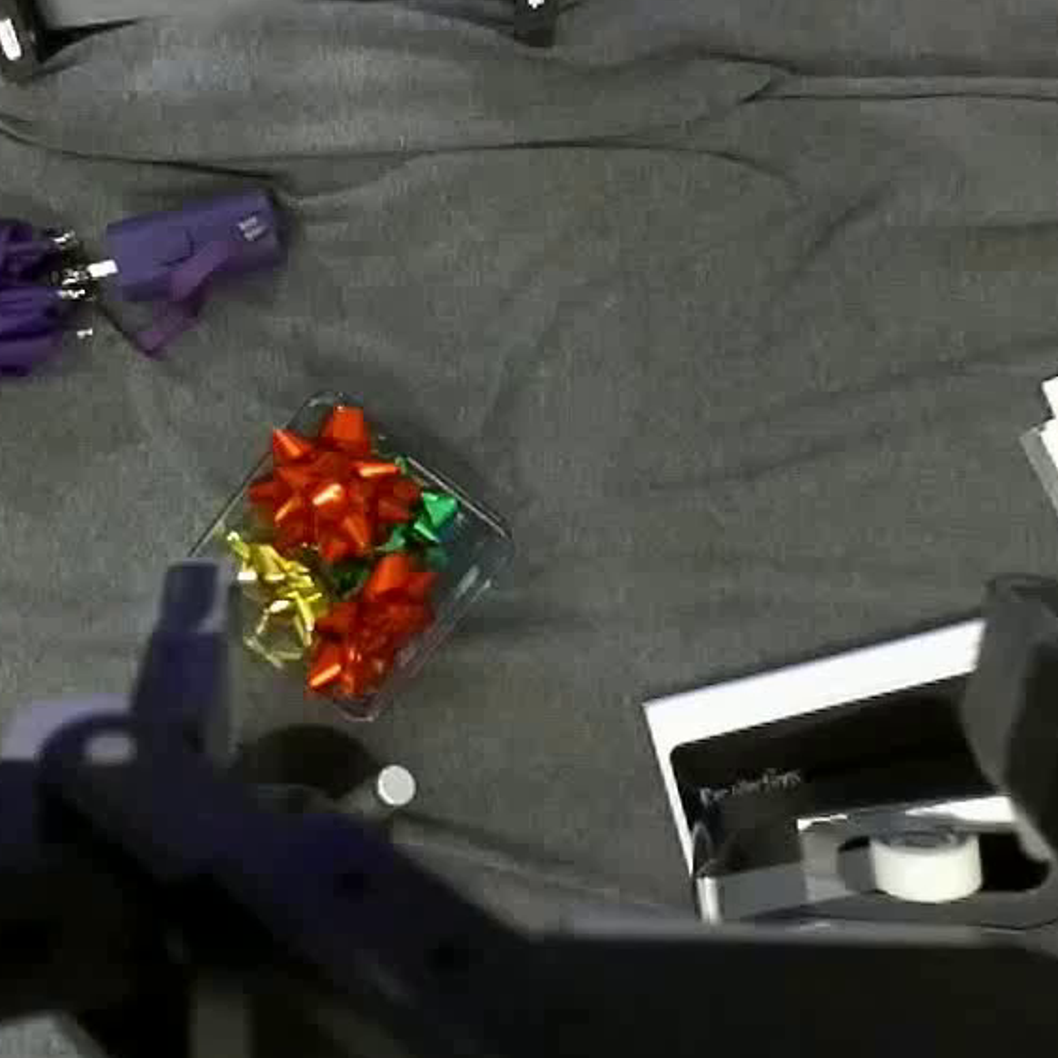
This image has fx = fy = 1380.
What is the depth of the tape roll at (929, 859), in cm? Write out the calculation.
Real span ≈ 4.5 cm
Opposite edges: (872, 865), (981, 865)
Span in the image = 981 − 872 = 109 px
Distance = focal length × real span ÷ span in the image = 1380 × 4.5 ÷ 109 = 57.0 cm
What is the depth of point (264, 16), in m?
0.609
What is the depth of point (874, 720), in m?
0.642
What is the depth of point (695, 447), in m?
0.632
